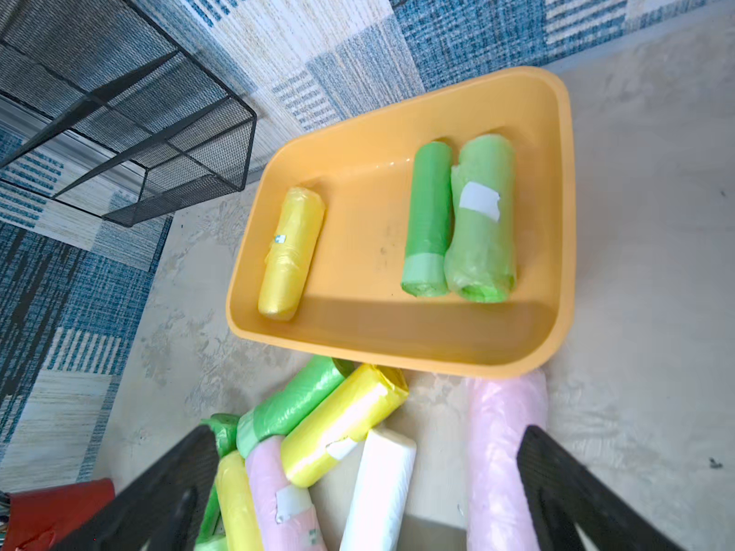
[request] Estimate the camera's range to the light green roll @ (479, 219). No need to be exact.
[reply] 0.26 m
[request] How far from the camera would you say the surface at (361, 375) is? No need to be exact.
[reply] 0.28 m
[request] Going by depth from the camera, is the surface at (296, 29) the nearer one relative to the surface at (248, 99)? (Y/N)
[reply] Y
